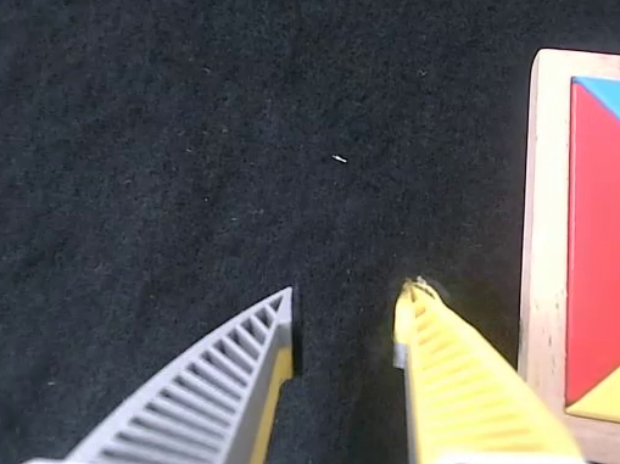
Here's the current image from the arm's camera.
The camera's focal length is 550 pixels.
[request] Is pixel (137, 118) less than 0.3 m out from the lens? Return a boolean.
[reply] True
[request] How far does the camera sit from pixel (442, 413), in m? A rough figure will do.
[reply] 0.09 m or so.
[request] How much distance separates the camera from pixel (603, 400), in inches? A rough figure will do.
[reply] Pixel (603, 400) sits about 5 in away.
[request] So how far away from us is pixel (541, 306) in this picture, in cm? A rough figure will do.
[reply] It's about 15 cm away.
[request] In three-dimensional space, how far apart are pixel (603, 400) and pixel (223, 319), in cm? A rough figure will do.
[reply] Around 10 cm, point to point.
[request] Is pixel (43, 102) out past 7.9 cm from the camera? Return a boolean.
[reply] True
